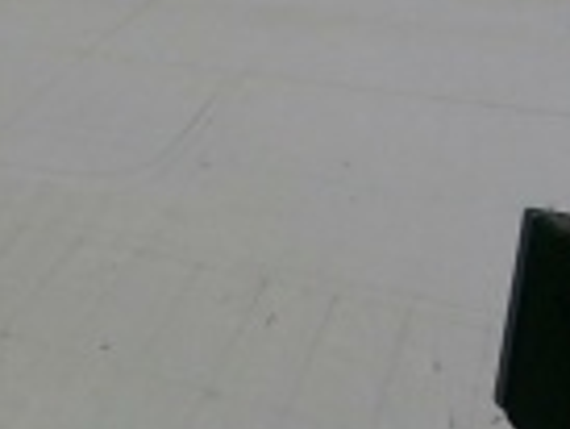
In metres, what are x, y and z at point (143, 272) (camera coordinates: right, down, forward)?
(-0.041, 0.017, 0.259)

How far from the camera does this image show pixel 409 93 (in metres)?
0.364

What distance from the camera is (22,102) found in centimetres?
34.7

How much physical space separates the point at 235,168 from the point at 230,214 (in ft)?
0.096

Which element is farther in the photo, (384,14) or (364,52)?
(384,14)

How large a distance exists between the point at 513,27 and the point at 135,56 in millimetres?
163

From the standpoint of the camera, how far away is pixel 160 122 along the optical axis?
33.7 centimetres

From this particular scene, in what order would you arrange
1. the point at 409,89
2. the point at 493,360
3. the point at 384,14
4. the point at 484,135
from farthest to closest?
the point at 384,14
the point at 409,89
the point at 484,135
the point at 493,360

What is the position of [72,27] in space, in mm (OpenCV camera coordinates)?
(-99, -88, 416)

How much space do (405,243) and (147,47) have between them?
0.563 ft

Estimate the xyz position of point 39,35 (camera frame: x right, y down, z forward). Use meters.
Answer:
(-0.112, -0.083, 0.405)

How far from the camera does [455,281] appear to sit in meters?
0.266

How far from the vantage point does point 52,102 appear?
348mm

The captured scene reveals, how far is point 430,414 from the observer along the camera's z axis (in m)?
0.222

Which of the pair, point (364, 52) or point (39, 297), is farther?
point (364, 52)

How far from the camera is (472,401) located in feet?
0.745

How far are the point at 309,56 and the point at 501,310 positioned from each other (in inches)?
6.69

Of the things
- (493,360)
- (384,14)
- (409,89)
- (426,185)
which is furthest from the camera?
(384,14)

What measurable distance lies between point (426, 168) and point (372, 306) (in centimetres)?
7.9

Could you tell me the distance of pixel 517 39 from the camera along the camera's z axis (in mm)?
414

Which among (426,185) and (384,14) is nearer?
(426,185)

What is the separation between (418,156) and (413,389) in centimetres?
11.5

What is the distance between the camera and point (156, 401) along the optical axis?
21.7cm
